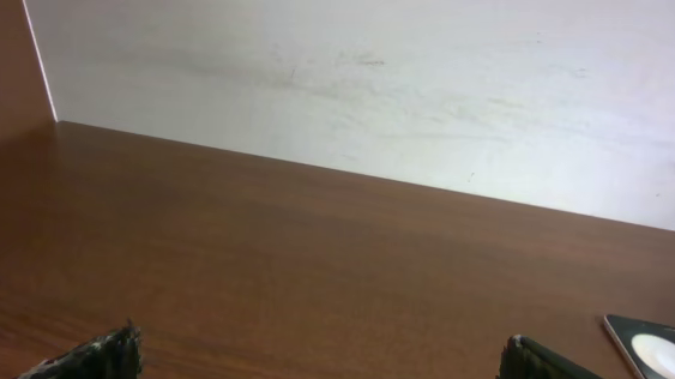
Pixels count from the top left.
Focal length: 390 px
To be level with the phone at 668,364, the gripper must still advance 7.0 in.
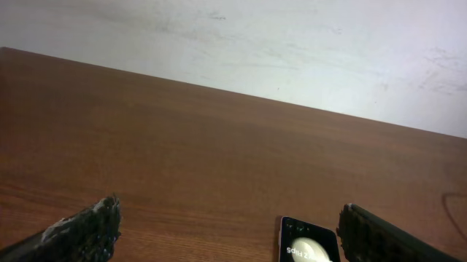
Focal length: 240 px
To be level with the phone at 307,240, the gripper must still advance 5.1 in.
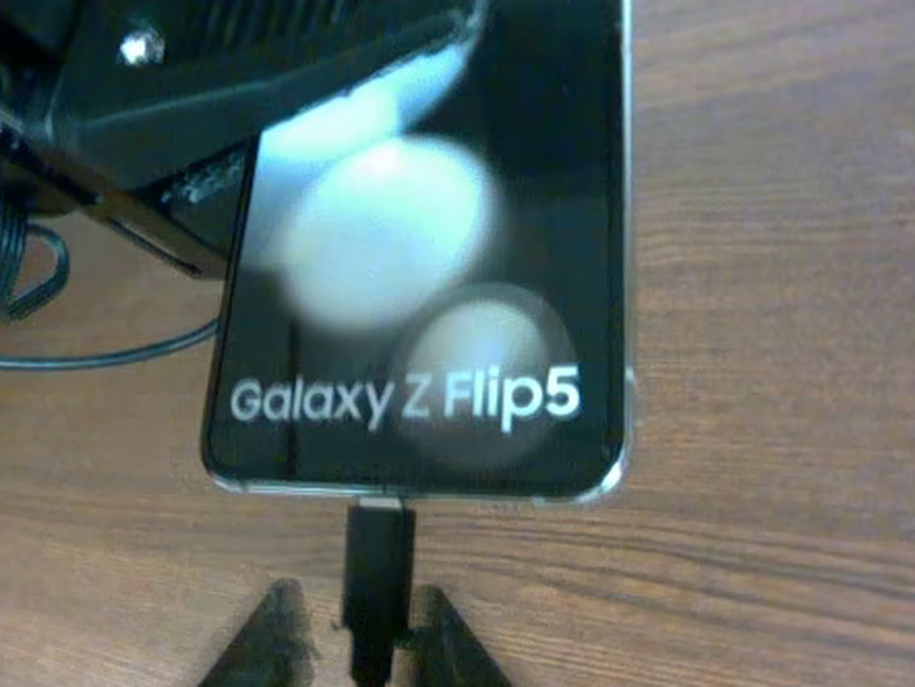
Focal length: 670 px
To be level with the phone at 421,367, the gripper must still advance 0.6 in.
